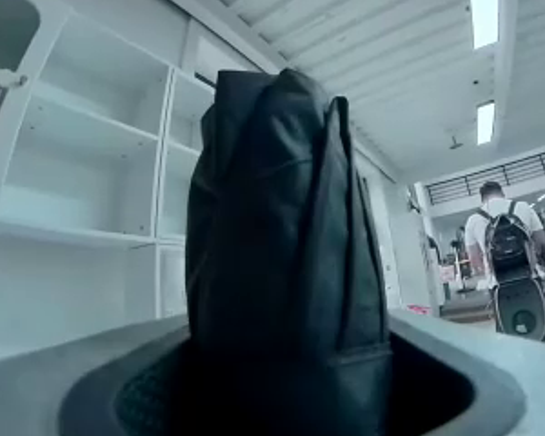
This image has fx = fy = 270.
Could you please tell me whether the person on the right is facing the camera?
No, facing away.
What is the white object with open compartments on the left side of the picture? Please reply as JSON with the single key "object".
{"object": "shelving unit"}
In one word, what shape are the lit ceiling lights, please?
Rectangular
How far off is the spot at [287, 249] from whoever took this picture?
0.08 m
